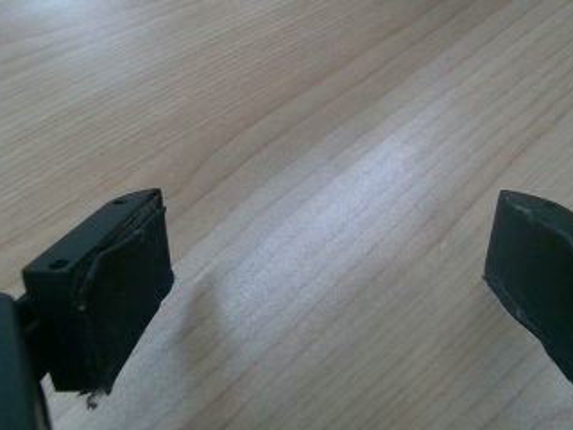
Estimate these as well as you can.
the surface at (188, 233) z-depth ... 128 mm
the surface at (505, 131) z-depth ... 140 mm
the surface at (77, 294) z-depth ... 68 mm
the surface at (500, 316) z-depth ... 110 mm
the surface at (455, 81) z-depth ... 152 mm
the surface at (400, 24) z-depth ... 169 mm
